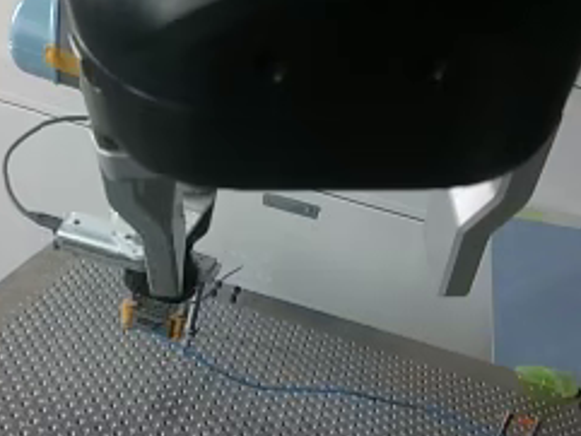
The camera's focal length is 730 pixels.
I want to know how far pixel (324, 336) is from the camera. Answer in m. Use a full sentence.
From where the picture was taken, pixel (324, 336) is about 1.016 m away.
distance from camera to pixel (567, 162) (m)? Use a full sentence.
The camera is separated from pixel (567, 162) by 1.620 m.
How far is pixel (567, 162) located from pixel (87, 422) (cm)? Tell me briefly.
Straight-line distance, pixel (567, 162) to pixel (87, 422): 124.0 cm.
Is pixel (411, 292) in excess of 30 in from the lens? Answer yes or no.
yes
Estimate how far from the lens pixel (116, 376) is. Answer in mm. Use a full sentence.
From the lens, pixel (116, 376) is about 815 mm away.
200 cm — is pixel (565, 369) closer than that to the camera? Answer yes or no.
yes
